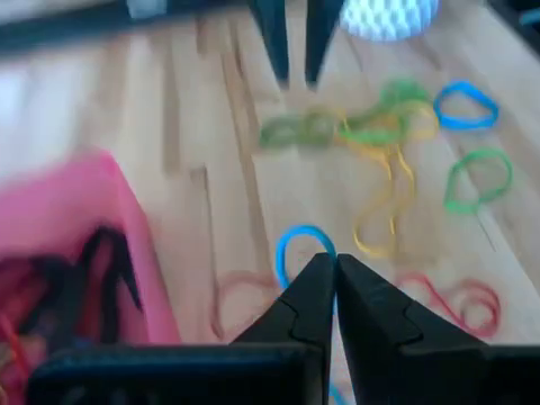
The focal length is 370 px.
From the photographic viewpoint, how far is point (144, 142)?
386 mm

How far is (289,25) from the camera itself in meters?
0.465

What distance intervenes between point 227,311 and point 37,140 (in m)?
0.303

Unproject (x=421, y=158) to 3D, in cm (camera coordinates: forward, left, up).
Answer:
(31.4, -13.5, 4.0)

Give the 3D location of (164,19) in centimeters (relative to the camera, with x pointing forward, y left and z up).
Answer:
(51.6, 14.4, 25.2)

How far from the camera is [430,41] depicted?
0.405 m

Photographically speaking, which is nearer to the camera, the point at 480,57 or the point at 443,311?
the point at 443,311

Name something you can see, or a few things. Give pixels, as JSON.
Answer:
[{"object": "blue band", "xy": [300, 243]}]

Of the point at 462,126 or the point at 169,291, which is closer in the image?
the point at 169,291

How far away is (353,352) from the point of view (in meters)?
0.082

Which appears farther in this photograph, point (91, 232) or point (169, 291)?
point (91, 232)

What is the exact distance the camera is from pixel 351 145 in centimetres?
33.6

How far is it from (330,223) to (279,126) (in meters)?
0.124

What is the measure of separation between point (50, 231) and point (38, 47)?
327 millimetres

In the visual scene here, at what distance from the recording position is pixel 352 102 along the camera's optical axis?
36.9 centimetres

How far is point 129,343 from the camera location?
26.6cm

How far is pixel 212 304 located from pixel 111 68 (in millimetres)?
350

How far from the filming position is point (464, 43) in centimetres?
39.3
